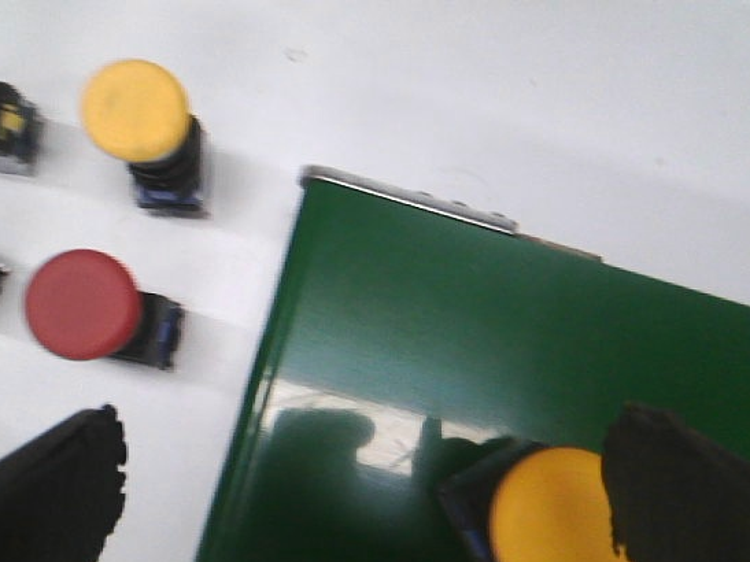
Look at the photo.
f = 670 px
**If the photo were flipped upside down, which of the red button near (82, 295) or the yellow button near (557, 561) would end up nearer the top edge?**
The yellow button

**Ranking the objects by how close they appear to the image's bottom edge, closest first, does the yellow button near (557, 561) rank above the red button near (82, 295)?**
Yes

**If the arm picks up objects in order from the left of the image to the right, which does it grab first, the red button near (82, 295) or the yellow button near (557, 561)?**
The red button

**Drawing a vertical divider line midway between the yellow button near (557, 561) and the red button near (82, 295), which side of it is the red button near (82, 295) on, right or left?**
Left

